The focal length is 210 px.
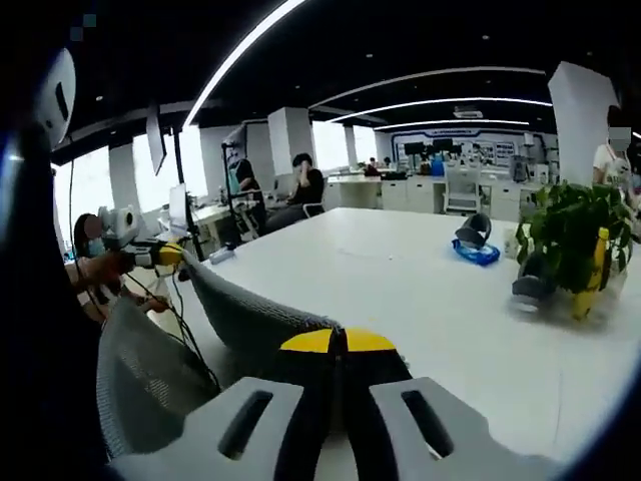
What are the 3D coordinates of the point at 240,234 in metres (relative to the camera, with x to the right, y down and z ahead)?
(-1.165, 0.018, 2.544)

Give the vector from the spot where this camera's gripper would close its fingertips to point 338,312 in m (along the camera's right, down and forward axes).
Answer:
(0.003, 0.119, 0.320)

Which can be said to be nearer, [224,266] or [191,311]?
[191,311]

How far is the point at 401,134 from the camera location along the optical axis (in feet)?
19.098

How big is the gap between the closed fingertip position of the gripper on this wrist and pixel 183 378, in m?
0.322

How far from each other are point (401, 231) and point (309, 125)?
4678mm

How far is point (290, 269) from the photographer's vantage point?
67.7 centimetres

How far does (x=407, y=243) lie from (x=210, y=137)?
4.990m

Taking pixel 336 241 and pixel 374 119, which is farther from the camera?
pixel 374 119

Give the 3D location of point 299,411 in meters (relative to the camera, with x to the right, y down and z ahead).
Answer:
(-0.009, 0.052, 0.045)

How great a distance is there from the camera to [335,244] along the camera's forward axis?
0.847 m

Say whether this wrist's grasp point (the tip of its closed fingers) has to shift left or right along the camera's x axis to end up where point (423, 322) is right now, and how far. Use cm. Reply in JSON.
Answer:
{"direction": "right", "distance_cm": 17.3}

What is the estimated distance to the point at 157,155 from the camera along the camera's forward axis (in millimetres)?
677

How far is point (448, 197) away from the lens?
2.451 metres

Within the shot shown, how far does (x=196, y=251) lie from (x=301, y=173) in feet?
6.055

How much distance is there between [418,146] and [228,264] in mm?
5974

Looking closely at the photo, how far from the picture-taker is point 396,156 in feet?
19.263

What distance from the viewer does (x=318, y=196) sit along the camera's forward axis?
2.655 metres

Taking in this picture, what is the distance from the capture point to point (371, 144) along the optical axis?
566.7 cm

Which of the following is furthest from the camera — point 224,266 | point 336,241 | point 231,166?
point 231,166

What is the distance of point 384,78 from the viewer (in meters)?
3.307

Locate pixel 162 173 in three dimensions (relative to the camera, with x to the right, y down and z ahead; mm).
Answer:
(-3494, -1237, 3208)

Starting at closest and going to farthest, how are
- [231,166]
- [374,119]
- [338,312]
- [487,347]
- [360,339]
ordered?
[360,339] < [487,347] < [338,312] < [231,166] < [374,119]

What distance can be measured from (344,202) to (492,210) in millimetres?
2383

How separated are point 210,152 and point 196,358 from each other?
16.288ft

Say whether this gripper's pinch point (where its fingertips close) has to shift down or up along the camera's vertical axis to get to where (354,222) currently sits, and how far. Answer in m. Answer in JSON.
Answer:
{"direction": "up", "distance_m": 0.111}
